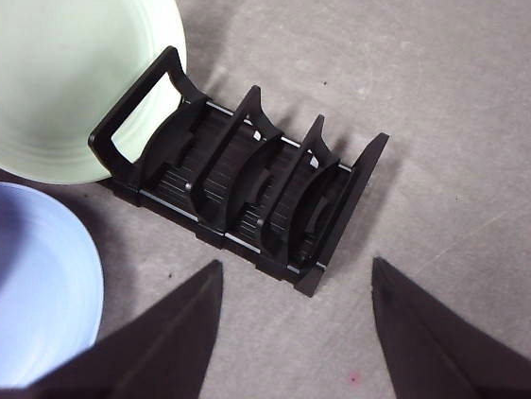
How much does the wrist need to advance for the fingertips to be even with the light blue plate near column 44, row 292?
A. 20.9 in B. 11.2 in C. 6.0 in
C
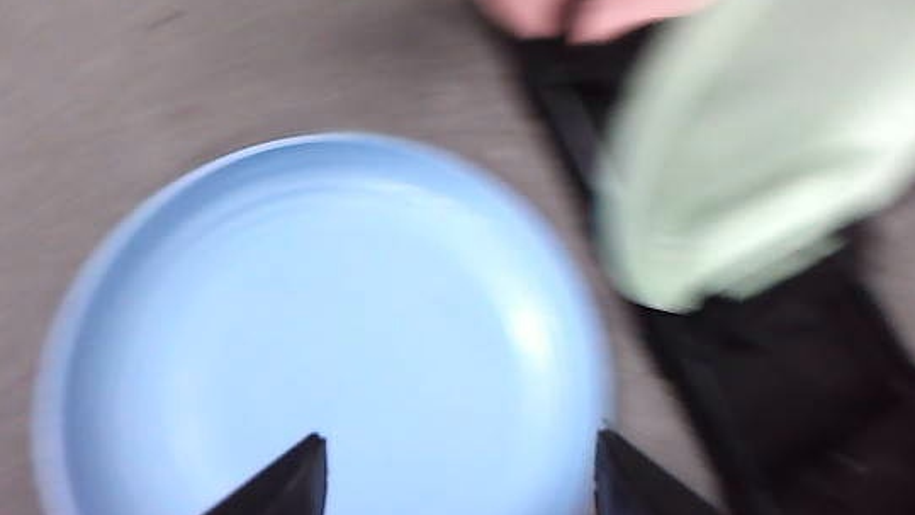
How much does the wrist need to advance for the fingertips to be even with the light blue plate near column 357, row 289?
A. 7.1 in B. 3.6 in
A
